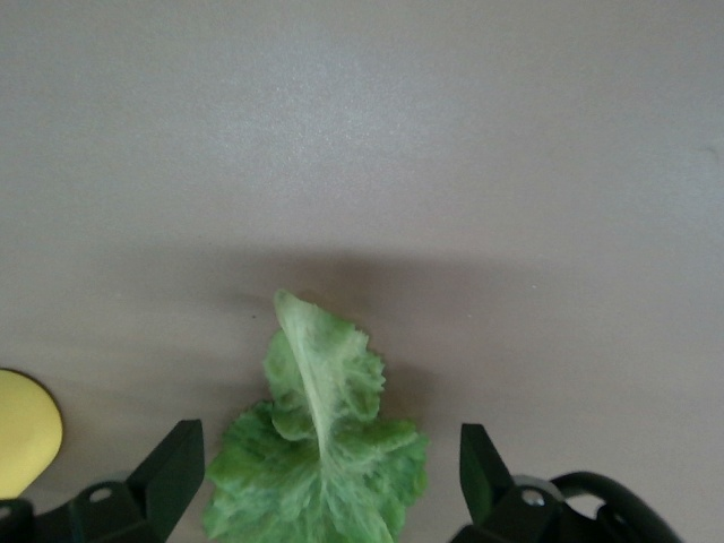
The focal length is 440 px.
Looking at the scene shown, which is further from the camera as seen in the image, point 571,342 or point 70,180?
point 571,342

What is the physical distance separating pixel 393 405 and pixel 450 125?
14.9 cm

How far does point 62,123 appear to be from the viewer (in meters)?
0.203

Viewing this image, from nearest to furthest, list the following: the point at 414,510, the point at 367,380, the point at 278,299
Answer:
the point at 278,299 → the point at 367,380 → the point at 414,510

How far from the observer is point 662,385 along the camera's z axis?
24.6cm

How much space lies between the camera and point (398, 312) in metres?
0.229

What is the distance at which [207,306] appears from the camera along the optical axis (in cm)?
22.2

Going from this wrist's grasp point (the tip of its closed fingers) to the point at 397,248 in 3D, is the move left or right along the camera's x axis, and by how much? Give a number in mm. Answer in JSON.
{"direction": "right", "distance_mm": 27}

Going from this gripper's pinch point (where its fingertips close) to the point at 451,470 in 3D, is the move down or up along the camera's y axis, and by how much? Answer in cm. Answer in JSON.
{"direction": "down", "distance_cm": 5.2}

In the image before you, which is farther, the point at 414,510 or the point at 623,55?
the point at 414,510

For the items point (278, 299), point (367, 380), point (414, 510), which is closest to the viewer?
point (278, 299)

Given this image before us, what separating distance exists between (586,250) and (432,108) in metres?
0.109

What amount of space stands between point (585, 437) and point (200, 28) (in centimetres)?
29.3

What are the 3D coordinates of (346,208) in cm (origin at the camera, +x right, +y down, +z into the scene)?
(-0.9, -3.2, 21.8)

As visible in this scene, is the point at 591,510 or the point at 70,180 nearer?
the point at 70,180

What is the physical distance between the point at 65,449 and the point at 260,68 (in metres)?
0.221

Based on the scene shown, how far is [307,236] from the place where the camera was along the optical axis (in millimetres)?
219

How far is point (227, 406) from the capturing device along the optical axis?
0.233 meters

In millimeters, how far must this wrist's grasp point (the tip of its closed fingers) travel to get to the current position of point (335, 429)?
56

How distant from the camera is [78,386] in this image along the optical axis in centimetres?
22.5

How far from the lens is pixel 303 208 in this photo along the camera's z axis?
21.7 cm

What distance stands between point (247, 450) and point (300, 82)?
188 millimetres

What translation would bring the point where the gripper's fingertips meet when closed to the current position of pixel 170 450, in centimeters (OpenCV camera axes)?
(-4.6, -0.8, -3.6)

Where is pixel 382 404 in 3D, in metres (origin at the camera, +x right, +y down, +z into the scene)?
(0.010, 0.071, 0.238)

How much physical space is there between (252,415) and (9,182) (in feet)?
0.537

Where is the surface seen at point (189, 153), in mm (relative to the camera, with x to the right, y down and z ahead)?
(-84, -57, 209)

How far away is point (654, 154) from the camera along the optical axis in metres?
0.223
